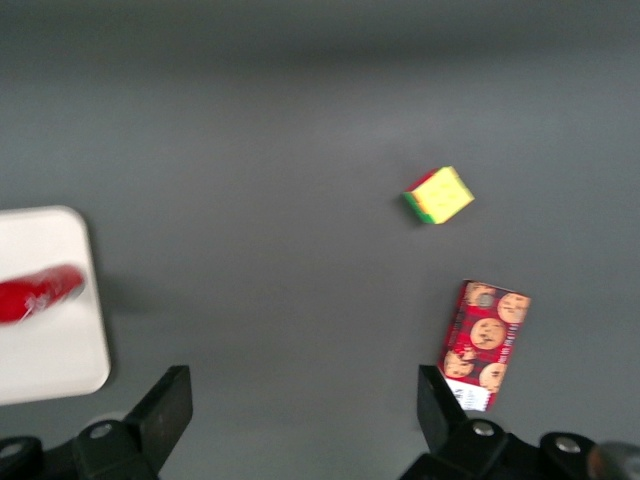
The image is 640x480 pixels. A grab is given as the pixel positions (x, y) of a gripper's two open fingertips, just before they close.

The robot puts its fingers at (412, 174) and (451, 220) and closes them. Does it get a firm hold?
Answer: Yes

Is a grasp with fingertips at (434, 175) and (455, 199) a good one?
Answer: No

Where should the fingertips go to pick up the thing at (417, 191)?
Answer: [[413, 172], [454, 218]]

